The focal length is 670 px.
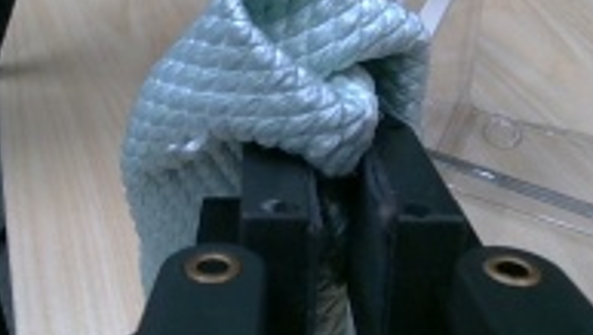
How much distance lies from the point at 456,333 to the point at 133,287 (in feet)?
0.603

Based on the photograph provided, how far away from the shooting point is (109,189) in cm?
26.9

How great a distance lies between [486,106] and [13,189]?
0.203m

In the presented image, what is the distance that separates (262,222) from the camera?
7.4 centimetres

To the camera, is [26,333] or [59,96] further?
[59,96]

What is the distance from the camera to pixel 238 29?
8.6cm

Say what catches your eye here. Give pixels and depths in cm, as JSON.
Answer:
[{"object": "cloth", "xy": [265, 56], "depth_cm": 8.5}]

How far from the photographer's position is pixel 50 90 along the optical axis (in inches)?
12.29

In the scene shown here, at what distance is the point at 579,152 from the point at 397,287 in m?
0.221

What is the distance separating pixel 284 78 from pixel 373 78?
1.7cm

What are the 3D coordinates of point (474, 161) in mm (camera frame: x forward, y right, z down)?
(271, 70, -3)

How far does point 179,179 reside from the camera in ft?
0.322

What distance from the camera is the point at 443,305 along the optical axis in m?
0.076

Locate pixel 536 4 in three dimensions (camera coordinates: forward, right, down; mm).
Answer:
(339, 121, -83)

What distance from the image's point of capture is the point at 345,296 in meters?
0.095

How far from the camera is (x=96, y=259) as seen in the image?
24.6 centimetres

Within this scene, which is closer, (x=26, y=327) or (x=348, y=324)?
(x=348, y=324)
